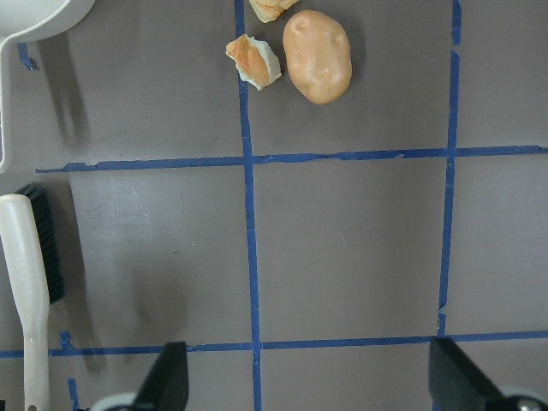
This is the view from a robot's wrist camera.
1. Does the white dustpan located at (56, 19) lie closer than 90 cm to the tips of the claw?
yep
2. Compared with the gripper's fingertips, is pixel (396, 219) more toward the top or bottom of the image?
top
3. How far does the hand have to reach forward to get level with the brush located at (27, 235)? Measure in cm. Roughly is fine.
27 cm
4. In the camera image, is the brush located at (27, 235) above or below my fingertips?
above
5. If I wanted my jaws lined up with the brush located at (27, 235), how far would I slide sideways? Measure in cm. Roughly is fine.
left by 28 cm
